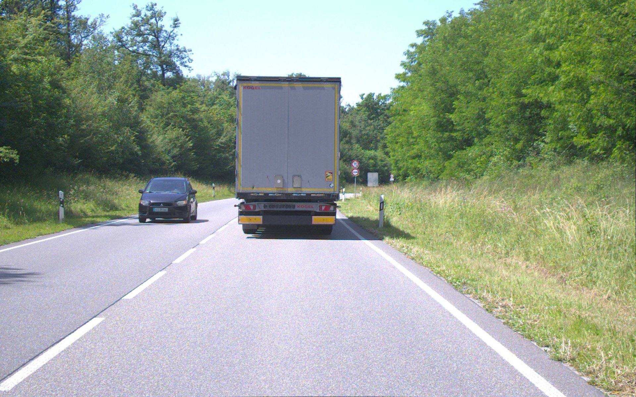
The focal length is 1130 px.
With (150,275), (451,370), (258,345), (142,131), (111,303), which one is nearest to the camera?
(451,370)

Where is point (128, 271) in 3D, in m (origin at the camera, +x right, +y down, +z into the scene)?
(-2.94, 1.21, 17.81)

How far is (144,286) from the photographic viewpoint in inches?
603

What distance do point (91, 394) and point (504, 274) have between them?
35.6ft

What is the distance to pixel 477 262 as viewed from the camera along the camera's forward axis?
20.1 m

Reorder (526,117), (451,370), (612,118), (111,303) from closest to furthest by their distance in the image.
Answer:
1. (451,370)
2. (111,303)
3. (612,118)
4. (526,117)

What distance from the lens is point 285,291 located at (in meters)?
15.0

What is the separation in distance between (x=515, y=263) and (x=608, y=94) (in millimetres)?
10373

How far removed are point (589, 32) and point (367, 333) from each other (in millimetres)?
23644

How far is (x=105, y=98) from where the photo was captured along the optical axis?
72382mm

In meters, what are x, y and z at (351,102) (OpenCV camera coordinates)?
(0.84, -2.16, 26.91)

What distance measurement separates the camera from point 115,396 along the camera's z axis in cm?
774

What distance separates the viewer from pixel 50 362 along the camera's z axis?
9.17 metres

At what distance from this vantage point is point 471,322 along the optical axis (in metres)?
11.9

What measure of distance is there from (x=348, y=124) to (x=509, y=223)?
4.42m

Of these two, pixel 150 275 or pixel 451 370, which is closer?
pixel 451 370

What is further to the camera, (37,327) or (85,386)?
(37,327)

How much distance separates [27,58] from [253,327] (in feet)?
136

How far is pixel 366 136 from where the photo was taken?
27.1m

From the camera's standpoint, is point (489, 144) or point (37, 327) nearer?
point (37, 327)

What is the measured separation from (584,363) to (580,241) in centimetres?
881

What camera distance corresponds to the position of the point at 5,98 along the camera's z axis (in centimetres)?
4793

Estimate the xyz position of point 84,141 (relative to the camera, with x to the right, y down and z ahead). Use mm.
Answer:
(-13105, -2988, 64348)
